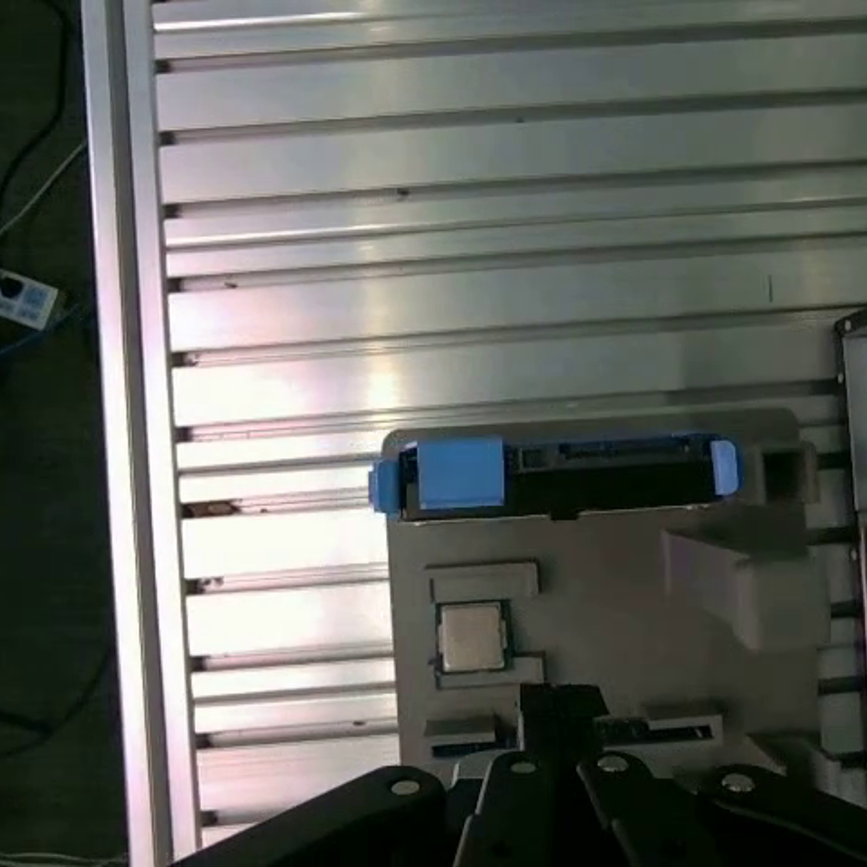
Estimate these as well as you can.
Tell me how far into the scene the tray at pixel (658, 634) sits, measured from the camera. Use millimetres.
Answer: around 368 millimetres
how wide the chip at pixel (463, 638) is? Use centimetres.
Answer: around 3.3 centimetres
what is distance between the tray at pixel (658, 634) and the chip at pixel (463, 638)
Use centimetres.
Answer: around 10.0 centimetres
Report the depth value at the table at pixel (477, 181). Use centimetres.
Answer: around 38.7 centimetres
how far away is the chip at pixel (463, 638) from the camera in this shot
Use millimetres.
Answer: around 357 millimetres
